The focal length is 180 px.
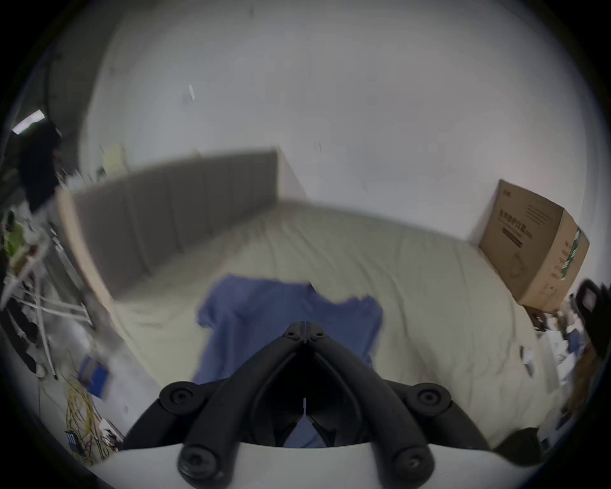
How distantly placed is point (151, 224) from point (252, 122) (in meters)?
1.043

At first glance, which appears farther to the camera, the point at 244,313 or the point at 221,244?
the point at 221,244

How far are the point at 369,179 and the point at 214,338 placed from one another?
1092 mm

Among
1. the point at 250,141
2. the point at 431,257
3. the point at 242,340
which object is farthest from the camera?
the point at 250,141

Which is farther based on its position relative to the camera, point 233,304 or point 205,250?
point 205,250

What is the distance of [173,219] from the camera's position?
0.513 m

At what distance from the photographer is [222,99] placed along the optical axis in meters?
1.028

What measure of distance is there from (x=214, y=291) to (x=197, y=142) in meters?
1.549

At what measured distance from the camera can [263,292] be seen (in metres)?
0.436

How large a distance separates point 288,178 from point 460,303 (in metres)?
1.189

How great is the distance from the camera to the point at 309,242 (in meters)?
0.705

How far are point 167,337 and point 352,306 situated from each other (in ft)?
1.491

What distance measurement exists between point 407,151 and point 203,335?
48.19 inches

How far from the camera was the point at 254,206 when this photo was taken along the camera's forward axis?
98.3cm

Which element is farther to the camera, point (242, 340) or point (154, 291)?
point (154, 291)

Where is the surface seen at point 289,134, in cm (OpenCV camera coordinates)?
(-10.8, -73.1, 104.7)

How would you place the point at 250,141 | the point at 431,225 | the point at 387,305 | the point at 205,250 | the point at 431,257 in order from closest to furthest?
the point at 387,305 < the point at 205,250 < the point at 431,257 < the point at 431,225 < the point at 250,141

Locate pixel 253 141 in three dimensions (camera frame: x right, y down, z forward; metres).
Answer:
(-0.378, -0.755, 1.139)

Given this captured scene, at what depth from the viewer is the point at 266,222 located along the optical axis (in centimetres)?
84.6

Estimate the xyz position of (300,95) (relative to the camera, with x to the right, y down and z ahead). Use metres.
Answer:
(-0.032, -0.954, 0.895)

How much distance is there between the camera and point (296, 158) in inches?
43.79

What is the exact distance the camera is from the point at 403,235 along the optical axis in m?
0.848

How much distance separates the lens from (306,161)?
110.0 cm
